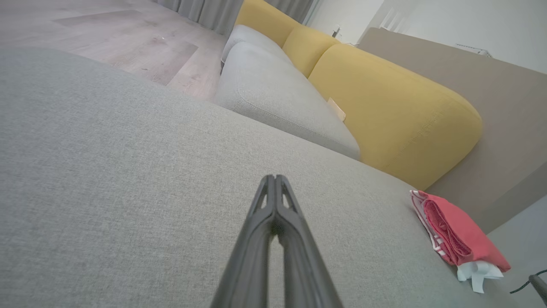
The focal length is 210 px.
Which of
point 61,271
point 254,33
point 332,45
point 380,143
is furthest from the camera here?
point 254,33

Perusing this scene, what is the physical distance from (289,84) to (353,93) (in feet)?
1.210

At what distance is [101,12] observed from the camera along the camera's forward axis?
1.569 metres

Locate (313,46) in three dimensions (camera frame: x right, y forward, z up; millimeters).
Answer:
(325, 1692, 951)

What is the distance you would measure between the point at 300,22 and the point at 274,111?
3397mm

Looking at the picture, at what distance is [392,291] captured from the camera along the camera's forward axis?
0.254m

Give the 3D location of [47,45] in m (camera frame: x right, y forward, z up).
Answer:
(-1.066, 0.914, 0.558)

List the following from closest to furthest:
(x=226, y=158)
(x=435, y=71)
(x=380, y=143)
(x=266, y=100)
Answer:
(x=226, y=158) < (x=266, y=100) < (x=380, y=143) < (x=435, y=71)

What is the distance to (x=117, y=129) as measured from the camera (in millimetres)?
236

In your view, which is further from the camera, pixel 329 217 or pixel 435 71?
pixel 435 71

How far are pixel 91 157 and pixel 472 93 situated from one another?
4.064ft

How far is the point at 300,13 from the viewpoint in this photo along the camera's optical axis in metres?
3.236

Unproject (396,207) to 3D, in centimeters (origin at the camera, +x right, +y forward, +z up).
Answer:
(25.8, 43.2, -9.3)

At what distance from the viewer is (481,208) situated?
717mm

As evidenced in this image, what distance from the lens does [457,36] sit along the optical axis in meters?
1.245

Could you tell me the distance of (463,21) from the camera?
4.057 feet

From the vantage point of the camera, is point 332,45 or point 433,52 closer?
point 433,52

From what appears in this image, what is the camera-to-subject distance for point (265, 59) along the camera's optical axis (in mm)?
1128

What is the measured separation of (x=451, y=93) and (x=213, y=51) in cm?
219.8

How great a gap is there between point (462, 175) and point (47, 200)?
3.685 ft

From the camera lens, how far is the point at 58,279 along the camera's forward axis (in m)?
0.125

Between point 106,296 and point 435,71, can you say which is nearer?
point 106,296

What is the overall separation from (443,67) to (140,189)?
1351 mm
